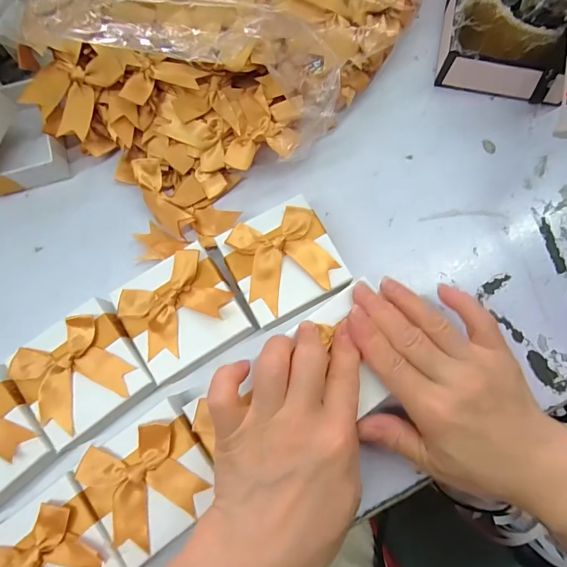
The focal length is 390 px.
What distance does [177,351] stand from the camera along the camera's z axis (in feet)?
0.81

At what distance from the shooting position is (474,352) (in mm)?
225

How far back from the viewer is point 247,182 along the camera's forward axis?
295 mm

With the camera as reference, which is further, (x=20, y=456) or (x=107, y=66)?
(x=107, y=66)

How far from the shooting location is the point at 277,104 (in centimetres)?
28.2

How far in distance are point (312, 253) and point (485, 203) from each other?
0.473ft

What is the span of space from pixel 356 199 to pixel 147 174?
0.511 ft

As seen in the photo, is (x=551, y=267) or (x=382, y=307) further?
(x=551, y=267)

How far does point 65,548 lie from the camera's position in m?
0.22

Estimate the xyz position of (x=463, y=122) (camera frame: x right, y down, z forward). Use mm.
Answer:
(141, -126, 302)

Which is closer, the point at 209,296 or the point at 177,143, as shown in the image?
the point at 209,296

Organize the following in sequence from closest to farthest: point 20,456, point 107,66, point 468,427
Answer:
1. point 468,427
2. point 20,456
3. point 107,66

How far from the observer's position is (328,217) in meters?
0.29

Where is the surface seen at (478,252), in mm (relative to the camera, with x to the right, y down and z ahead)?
(142, -23, 282)

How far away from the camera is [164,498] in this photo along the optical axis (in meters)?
0.23

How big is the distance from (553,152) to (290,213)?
0.695 feet

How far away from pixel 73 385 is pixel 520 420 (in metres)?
0.27

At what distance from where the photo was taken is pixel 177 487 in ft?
0.75

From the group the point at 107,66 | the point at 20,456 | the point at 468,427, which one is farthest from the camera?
the point at 107,66

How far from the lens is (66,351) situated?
243mm

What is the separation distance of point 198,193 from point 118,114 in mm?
76

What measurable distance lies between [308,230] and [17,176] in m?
0.22

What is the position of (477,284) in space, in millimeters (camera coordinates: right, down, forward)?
(139, 1, 277)
